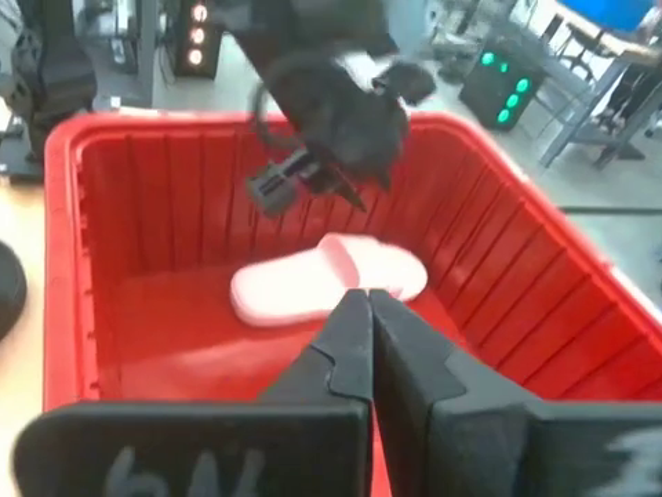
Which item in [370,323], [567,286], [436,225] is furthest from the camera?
[436,225]

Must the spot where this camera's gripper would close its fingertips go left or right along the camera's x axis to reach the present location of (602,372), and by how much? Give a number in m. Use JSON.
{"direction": "right", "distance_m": 0.236}

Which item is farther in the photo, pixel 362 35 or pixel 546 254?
pixel 546 254

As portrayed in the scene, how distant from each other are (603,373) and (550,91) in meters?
3.29

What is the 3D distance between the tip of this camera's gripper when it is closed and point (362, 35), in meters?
0.22

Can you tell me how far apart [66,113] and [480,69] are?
336.9cm

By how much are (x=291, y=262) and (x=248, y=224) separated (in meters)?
0.07

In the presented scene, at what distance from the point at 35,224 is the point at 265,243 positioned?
11.11 inches

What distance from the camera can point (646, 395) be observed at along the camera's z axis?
0.37 meters

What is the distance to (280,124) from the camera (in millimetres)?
432

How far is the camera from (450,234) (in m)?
0.57

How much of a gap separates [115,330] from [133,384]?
0.192 ft

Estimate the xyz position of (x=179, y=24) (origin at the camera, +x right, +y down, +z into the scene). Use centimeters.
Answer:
(-89.1, -132.1, 260.0)

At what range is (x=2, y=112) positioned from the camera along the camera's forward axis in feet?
2.16

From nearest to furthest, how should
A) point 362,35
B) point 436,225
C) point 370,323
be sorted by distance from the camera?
point 370,323 → point 362,35 → point 436,225

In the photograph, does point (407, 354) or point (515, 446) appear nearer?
point (515, 446)

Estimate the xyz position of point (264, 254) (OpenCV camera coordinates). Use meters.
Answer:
(-0.086, 0.008, 0.573)

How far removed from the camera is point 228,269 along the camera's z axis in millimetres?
556

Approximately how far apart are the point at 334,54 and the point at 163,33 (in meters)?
2.86

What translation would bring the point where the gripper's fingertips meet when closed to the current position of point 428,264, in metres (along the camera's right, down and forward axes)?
(0.125, 0.004, 0.508)

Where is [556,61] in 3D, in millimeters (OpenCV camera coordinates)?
(1472, -1221, 2921)

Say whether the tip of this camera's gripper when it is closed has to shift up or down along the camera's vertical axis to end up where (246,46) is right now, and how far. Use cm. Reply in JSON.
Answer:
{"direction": "up", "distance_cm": 15.9}

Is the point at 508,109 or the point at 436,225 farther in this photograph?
the point at 508,109

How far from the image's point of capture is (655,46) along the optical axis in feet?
8.78

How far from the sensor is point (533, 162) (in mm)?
3086

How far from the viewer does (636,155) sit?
3.57m

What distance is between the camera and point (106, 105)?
66.6 cm
